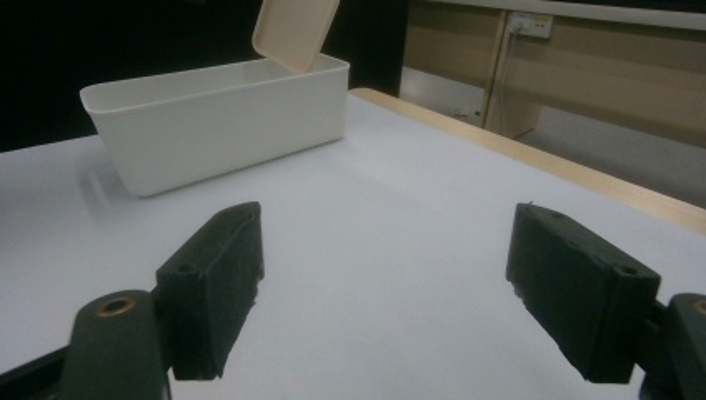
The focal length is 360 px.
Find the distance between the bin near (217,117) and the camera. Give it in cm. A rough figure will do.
36
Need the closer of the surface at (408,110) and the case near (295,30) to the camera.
case near (295,30)
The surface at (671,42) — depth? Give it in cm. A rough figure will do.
120
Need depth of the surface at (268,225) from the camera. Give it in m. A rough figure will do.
0.33
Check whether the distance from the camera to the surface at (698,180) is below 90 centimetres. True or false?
False
